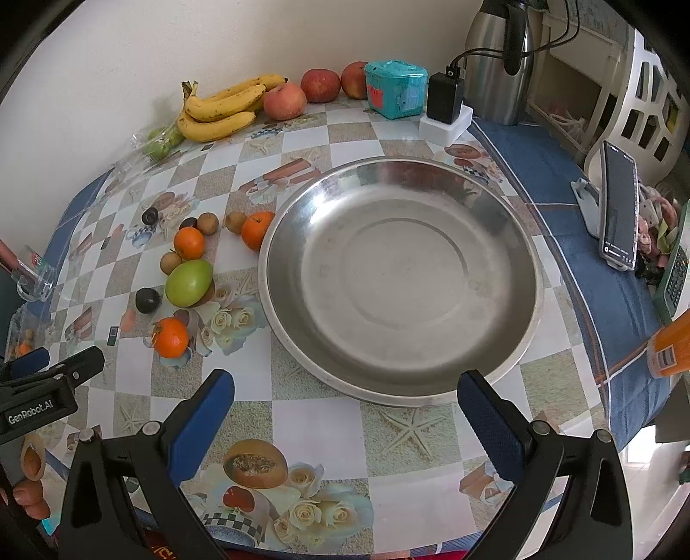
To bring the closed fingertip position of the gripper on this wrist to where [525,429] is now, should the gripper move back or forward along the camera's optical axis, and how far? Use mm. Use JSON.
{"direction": "back", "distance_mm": 69}

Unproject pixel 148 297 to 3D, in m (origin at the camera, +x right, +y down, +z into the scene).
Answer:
(-0.205, 0.001, 0.225)

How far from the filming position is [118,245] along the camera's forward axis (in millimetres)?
297

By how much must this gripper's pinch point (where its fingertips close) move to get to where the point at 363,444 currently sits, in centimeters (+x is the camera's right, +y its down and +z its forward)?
(1.3, 6.8, 3.7)

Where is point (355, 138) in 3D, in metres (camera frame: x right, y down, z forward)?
(0.017, -0.220, 0.321)

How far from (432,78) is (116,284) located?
495mm

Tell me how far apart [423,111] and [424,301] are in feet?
1.159

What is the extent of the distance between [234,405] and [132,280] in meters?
0.225

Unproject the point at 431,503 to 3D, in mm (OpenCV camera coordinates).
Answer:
(62, 146, 137)

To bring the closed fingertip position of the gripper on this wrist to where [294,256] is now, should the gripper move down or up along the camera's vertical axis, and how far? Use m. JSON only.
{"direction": "up", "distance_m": 0.071}

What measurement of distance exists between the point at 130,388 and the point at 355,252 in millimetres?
275

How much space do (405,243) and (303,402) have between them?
6.45 inches

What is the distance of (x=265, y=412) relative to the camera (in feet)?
0.602

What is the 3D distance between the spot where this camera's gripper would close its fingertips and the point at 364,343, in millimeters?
74

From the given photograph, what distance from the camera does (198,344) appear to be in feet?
0.702

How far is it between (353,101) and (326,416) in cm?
49.1

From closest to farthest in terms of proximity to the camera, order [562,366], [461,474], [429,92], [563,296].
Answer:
[461,474] < [562,366] < [563,296] < [429,92]

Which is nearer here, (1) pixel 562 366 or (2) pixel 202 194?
(1) pixel 562 366

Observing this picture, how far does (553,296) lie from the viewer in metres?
0.197

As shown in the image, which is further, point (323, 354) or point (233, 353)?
point (233, 353)

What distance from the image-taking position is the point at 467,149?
0.299 meters

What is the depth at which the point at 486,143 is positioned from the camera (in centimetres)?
30.5

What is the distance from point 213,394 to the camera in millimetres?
87

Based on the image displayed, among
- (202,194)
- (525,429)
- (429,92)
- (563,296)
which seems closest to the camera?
(525,429)

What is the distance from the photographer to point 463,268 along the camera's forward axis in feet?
0.725

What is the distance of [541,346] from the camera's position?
18.0cm

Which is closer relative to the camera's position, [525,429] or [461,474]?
[525,429]
